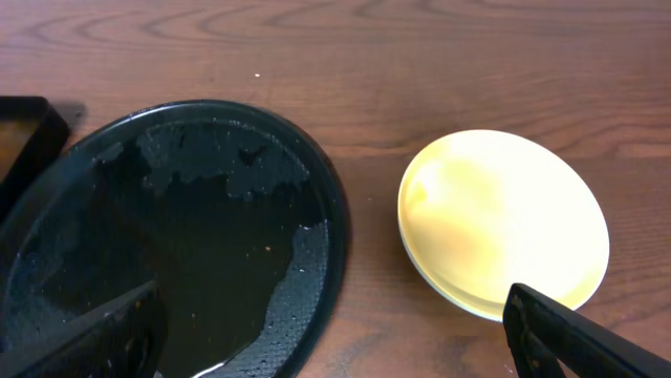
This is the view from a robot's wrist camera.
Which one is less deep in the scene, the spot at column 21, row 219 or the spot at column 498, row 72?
The spot at column 21, row 219

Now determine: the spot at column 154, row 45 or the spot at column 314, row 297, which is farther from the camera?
The spot at column 154, row 45

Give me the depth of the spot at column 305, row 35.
About 18.9 inches

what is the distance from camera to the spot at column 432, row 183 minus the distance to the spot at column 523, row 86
About -2.7 inches

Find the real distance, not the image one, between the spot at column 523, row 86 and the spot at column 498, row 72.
About 1.4 inches

